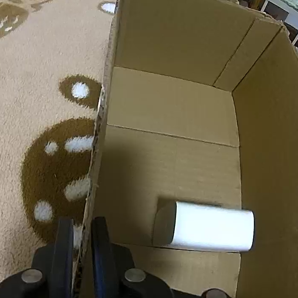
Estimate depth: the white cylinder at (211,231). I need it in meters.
0.159 m.

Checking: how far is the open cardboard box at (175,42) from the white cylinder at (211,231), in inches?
6.2 in.

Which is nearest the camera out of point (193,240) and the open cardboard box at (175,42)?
Point (193,240).

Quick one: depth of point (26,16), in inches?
11.3 in.

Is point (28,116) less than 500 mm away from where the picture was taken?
Yes.

